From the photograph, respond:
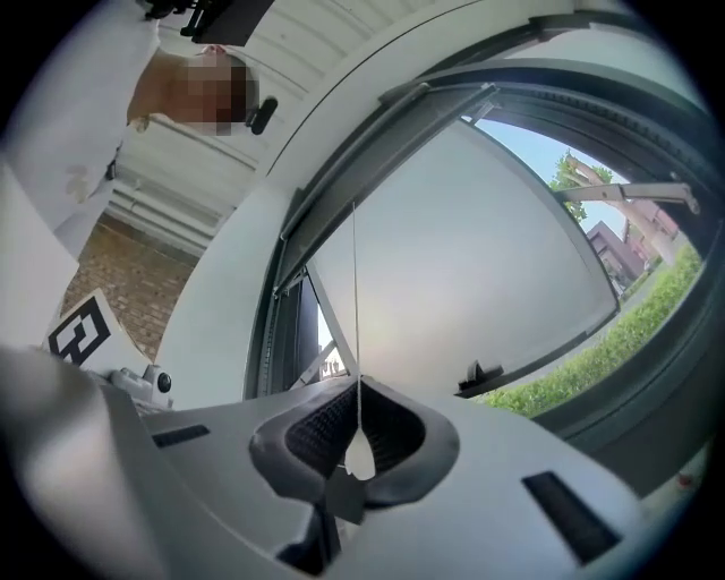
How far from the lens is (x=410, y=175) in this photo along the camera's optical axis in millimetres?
498

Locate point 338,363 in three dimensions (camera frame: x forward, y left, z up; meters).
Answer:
(0.591, 0.082, -0.257)

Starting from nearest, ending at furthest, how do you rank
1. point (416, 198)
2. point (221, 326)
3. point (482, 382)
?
point (482, 382) → point (221, 326) → point (416, 198)

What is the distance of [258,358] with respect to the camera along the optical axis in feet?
1.405

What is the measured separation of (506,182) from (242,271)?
87.9cm

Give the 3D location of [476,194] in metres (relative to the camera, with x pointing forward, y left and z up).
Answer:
(0.381, -0.316, 0.268)

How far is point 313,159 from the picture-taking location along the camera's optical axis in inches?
41.45

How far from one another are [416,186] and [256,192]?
92.2 centimetres

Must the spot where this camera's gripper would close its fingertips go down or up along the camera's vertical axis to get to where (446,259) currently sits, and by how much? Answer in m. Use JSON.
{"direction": "up", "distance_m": 0.140}

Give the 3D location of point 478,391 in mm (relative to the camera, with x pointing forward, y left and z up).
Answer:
(345, -294, -249)

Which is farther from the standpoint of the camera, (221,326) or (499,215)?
(221,326)

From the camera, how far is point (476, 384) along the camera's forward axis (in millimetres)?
358

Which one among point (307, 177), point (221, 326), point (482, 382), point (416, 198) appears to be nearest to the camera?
point (482, 382)

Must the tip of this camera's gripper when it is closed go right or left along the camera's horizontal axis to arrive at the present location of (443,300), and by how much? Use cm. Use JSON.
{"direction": "right", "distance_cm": 22.9}

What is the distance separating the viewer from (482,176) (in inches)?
14.43

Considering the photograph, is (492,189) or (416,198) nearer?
(492,189)

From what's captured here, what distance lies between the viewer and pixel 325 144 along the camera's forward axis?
0.984 m

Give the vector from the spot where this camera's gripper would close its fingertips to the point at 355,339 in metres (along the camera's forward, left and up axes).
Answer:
(0.496, 0.014, -0.117)

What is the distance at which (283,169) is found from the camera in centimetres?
108.0

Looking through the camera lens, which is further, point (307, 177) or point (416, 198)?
point (307, 177)

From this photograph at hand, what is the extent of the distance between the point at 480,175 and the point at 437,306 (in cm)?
39.6

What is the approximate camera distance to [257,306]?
0.535 meters

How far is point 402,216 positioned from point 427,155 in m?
0.235

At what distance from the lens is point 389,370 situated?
51.7cm

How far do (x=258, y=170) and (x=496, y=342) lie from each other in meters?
1.745

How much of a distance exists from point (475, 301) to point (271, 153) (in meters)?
1.573

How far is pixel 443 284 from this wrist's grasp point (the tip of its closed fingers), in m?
0.410
